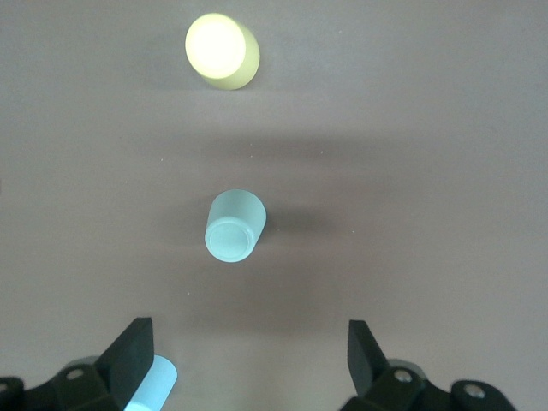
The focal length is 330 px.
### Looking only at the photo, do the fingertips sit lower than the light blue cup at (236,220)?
Yes.

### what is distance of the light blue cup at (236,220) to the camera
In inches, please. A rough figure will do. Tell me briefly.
It's about 14 inches away.

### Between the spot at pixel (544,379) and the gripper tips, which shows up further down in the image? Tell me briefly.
In the image, the spot at pixel (544,379) appears further down.

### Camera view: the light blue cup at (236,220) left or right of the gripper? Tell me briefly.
I'm going with left.

